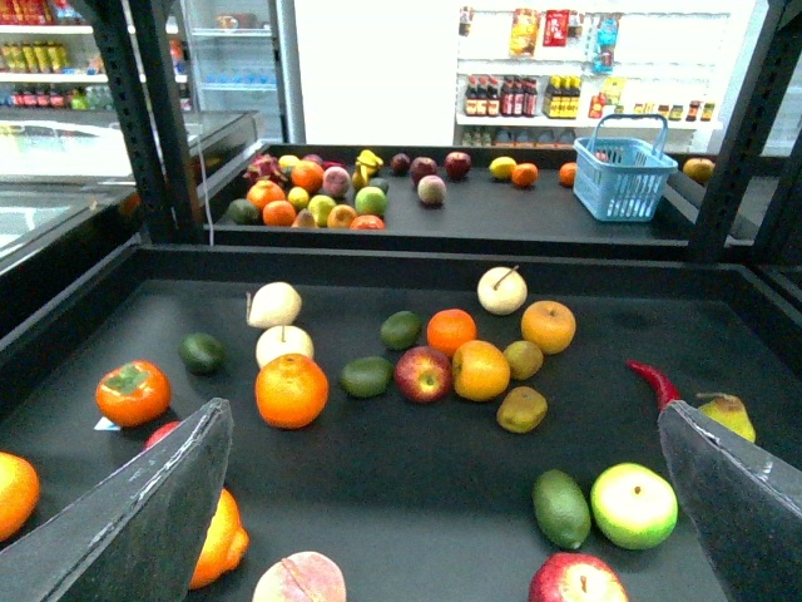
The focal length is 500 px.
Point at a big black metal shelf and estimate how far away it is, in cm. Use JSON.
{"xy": [377, 477], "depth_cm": 59.7}
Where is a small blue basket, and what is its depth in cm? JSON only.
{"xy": [623, 176], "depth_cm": 132.1}
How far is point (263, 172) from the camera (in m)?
1.501
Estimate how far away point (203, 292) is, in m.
0.961
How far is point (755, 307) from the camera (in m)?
0.872
